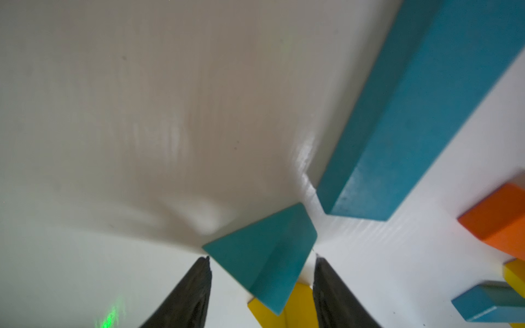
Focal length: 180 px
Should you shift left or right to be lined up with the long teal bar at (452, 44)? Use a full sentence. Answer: To line up with the long teal bar at (452, 44), the gripper must shift right.
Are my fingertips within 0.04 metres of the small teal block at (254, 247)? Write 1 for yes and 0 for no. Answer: 1
